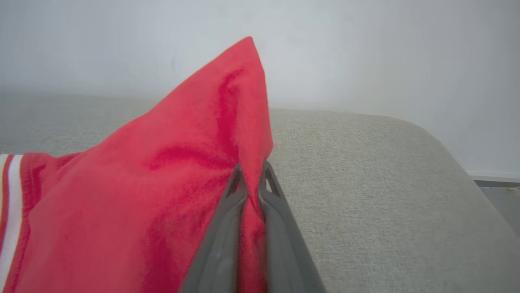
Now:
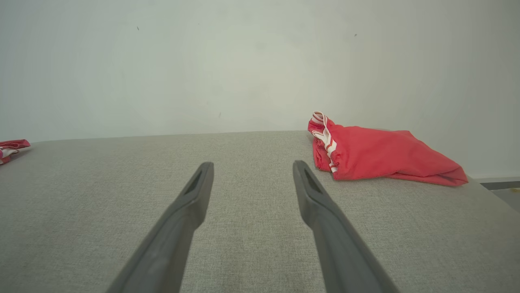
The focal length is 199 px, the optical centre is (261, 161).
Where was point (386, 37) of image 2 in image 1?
out of view
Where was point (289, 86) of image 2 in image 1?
[292, 29]
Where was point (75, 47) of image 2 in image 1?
out of view
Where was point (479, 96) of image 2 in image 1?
out of view
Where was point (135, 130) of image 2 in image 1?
[66, 85]
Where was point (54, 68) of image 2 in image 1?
out of view
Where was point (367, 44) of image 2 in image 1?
out of view
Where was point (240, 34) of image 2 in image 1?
out of view
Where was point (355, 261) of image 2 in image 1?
on the gripper
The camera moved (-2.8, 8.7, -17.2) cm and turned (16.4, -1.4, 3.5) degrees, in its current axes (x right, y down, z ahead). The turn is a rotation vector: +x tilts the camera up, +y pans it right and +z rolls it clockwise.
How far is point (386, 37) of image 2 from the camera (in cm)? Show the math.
Same point in image 1: out of view, so can't triangulate
Depth by eye ≈ 51.3 cm
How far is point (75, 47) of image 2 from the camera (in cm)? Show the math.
Same point in image 1: out of view, so can't triangulate
Depth by eye ≈ 54.1 cm
